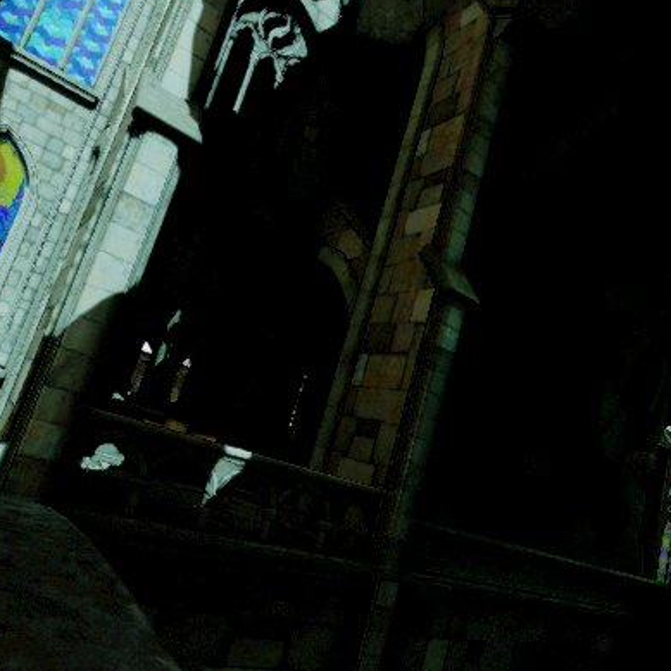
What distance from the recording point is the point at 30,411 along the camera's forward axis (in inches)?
249

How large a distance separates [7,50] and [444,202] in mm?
9642

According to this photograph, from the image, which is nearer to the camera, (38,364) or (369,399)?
(38,364)

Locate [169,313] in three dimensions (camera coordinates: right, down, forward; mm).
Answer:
(-9797, -1293, 32027)

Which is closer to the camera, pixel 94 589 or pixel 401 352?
pixel 94 589

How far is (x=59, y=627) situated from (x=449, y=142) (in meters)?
11.4

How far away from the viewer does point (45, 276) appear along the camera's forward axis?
37.6ft

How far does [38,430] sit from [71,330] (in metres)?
1.22

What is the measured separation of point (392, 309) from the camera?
11203 millimetres

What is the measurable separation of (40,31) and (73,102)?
20.2 ft

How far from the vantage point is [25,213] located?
11.6 meters

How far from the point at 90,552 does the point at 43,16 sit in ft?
60.6

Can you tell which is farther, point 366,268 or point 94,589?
point 366,268

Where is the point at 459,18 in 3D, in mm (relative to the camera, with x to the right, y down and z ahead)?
(2889, -7474, 13178)

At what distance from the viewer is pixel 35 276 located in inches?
456

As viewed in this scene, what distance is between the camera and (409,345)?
10.4 m

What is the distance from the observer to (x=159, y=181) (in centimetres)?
716

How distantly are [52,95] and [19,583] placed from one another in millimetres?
12515

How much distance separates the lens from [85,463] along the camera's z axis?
1038 cm

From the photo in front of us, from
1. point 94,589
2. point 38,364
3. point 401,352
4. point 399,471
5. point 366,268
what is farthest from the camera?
point 366,268

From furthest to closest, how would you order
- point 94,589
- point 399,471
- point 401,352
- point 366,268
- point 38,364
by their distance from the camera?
point 366,268 > point 401,352 > point 399,471 > point 38,364 > point 94,589

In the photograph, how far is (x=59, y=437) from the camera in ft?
21.0

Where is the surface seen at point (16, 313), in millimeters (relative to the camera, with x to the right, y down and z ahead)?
(-6740, -464, 11359)
